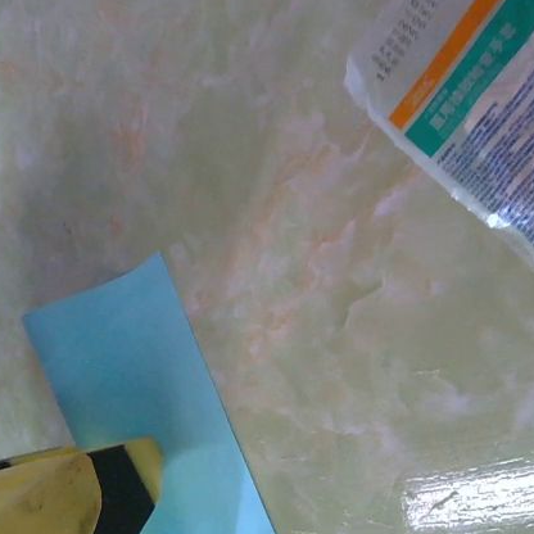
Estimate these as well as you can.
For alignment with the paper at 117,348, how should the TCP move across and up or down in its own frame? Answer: 0.137 m left, 0.096 m down
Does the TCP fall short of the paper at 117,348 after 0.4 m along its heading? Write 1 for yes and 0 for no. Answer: 0
